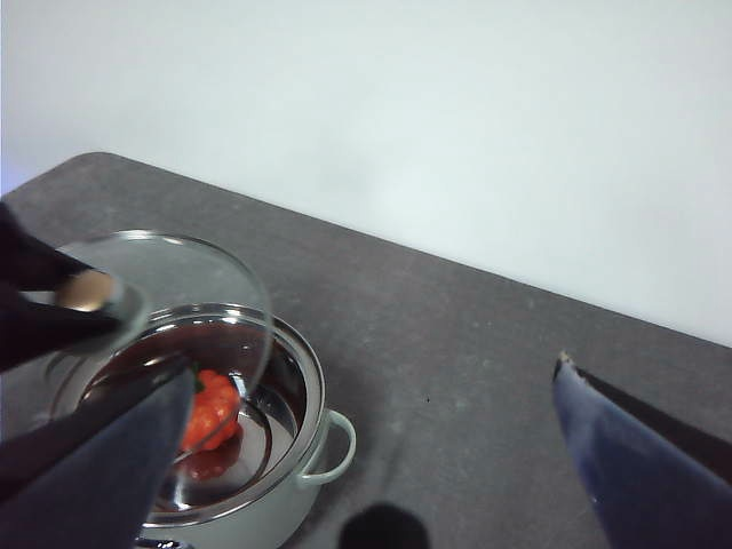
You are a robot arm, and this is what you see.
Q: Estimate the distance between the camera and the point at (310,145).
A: 0.849 m.
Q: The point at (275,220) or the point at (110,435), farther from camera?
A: The point at (275,220).
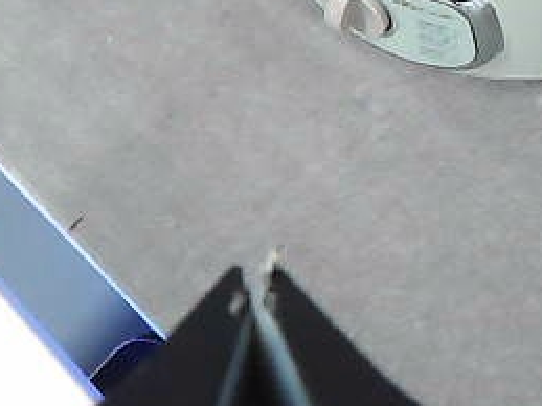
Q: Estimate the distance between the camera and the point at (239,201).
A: 0.487 m.
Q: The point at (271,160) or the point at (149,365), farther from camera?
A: The point at (271,160).
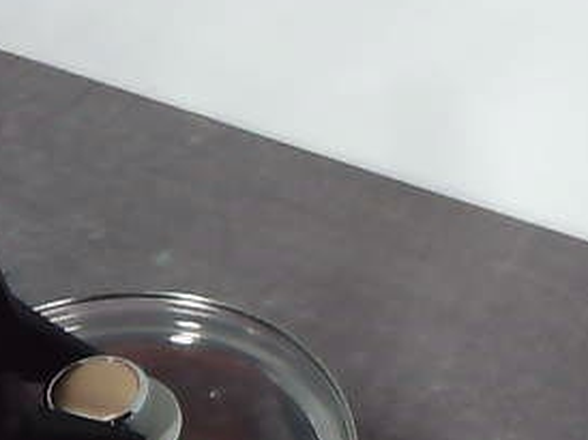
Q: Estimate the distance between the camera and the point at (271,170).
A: 0.936 m.
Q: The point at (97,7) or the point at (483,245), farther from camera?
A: The point at (97,7).
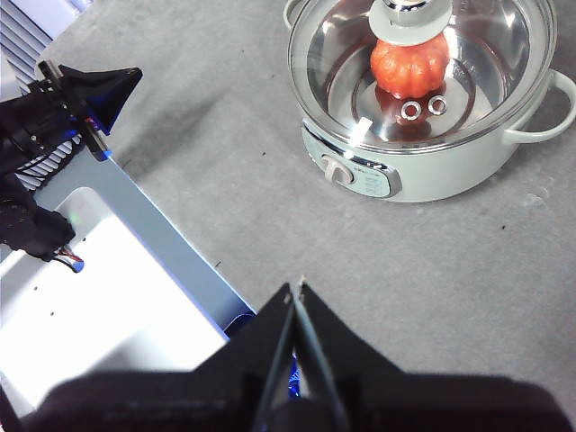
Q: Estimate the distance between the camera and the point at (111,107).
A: 0.451 m.
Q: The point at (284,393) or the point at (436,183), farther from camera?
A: The point at (436,183).
